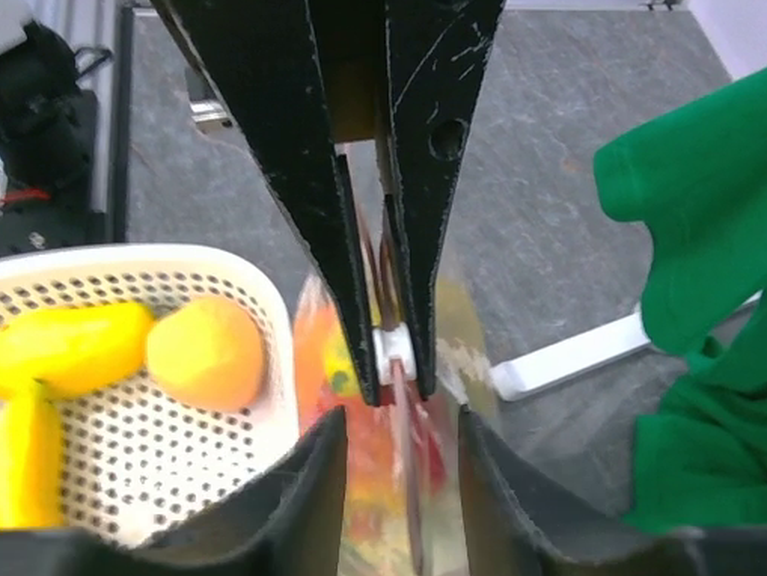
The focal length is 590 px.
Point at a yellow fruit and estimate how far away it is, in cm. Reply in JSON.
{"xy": [79, 352], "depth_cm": 40.3}
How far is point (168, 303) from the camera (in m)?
0.44
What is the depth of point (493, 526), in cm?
9.4
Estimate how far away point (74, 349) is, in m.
0.40
